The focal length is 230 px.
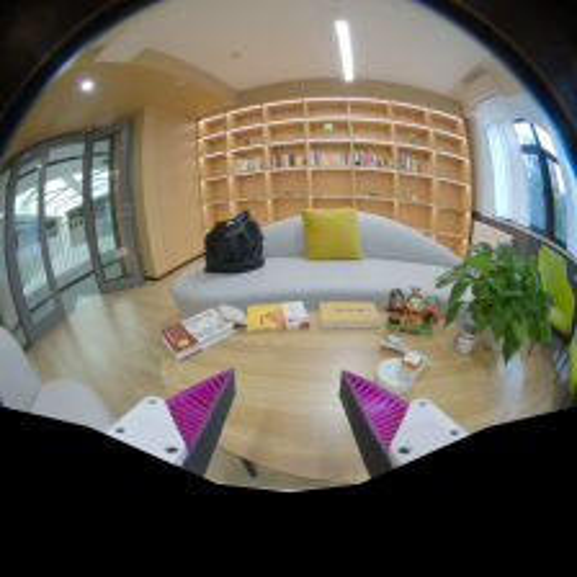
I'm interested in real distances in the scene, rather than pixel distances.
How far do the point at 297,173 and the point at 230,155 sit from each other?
945 millimetres

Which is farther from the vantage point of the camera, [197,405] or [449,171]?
[449,171]

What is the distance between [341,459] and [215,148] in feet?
11.619

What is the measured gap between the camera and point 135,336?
1.351 m

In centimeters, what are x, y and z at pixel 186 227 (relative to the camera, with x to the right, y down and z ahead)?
(-134.1, -78.5, 268.1)

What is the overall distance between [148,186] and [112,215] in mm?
555

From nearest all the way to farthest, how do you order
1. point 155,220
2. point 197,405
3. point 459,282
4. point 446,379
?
point 197,405 → point 446,379 → point 459,282 → point 155,220

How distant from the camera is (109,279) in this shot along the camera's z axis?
201.3 cm

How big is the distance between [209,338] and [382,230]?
4.548ft

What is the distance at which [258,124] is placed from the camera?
7.553ft

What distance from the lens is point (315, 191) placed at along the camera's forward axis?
2.757 metres

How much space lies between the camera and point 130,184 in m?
1.757

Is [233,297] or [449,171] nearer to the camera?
[233,297]

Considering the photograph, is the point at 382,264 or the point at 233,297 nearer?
the point at 233,297

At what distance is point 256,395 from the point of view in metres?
0.464

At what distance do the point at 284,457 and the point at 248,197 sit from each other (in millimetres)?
3188

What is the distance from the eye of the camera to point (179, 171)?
2294 millimetres

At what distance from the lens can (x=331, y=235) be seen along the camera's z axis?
4.852 ft

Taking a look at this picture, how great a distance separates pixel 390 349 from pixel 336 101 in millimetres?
2865

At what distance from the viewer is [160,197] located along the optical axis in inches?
83.29

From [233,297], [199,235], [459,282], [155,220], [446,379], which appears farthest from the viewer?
[199,235]

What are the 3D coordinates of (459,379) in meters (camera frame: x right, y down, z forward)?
(0.450, 0.243, 0.421)

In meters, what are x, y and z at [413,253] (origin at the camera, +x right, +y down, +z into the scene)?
(0.905, -0.246, 1.449)
